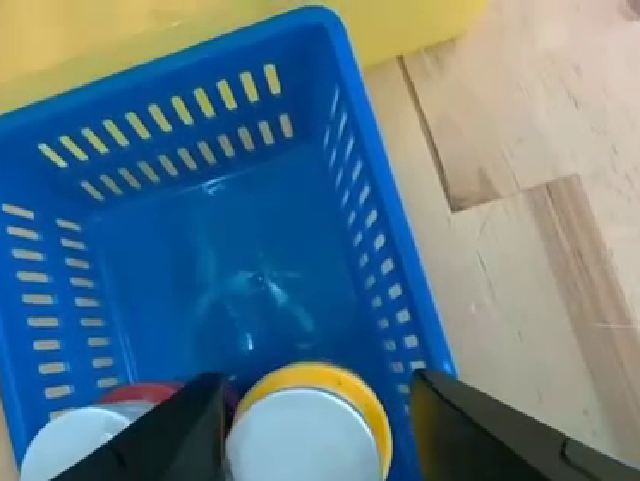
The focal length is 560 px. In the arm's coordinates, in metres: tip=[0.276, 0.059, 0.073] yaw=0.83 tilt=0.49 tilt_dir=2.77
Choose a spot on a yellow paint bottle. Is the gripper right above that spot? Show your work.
Yellow paint bottle: pixel (306, 464)
Spot straight below the gripper: (331, 399)
Gap right in the picture: about -0.003 m
Gap up in the picture: about -0.009 m
Picture right, in the arm's axes = (cos(yaw), sin(yaw)) = (cos(0.83), sin(0.83)) = (0.675, 0.738)
Picture up, in the arm's axes = (-sin(yaw), cos(yaw)) = (-0.738, 0.675)
Move = gap right * picture right + gap up * picture up = -0.003 * (0.675, 0.738) + (-0.009) * (-0.738, 0.675) = (0.005, -0.008) m
Target = tip + move = (0.276, 0.059) + (0.005, -0.008) = (0.281, 0.051) m
Distance to move = sqrt(0.005^2 + (-0.008)^2) = 0.009 m
Lined up (within 0.02 m)? 0.009 < 0.02, so yes
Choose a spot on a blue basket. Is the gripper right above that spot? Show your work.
Blue basket: pixel (76, 191)
Spot straight below the gripper: (331, 399)
Gap right in the picture: about -0.091 m
Gap up in the picture: about 0.064 m
Picture right, in the arm's axes = (cos(yaw), sin(yaw)) = (cos(0.83), sin(0.83)) = (0.675, 0.738)
Picture up, in the arm's axes = (-sin(yaw), cos(yaw)) = (-0.738, 0.675)
Move = gap right * picture right + gap up * picture up = -0.091 * (0.675, 0.738) + 0.064 * (-0.738, 0.675) = (-0.109, -0.024) m
Target = tip + move = (0.276, 0.059) + (-0.109, -0.024) = (0.167, 0.035) m
Distance to move = sqrt((-0.109)^2 + (-0.024)^2) = 0.112 m
Lined up (within 0.02 m)? 0.112 >= 0.02, so no
